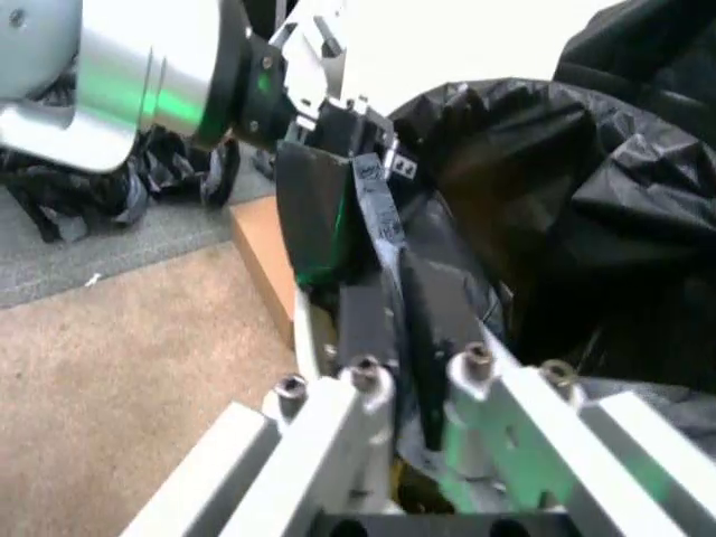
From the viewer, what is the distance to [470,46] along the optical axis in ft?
1.899

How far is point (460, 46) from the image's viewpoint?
1.940 feet

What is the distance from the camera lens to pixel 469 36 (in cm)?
57.6

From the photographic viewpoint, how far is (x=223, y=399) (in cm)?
57.0
